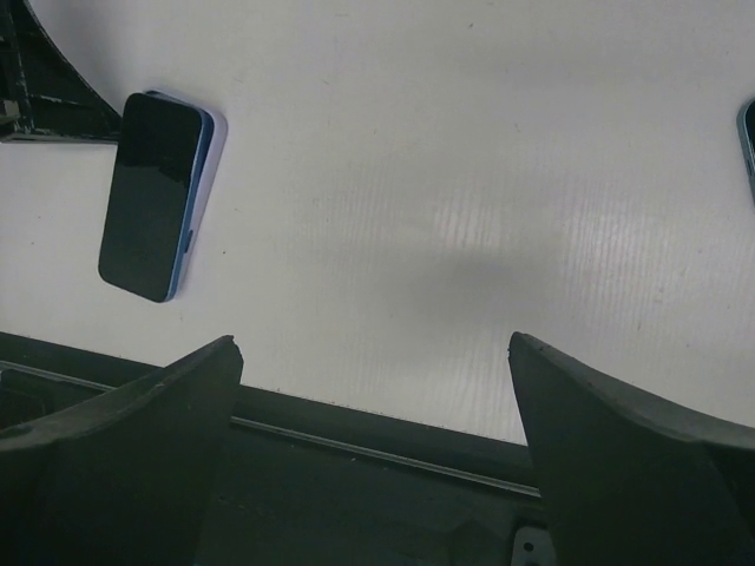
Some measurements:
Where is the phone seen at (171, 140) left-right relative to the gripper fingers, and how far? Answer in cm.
left 15.1 cm
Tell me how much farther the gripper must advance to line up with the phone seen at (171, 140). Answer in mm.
214 mm
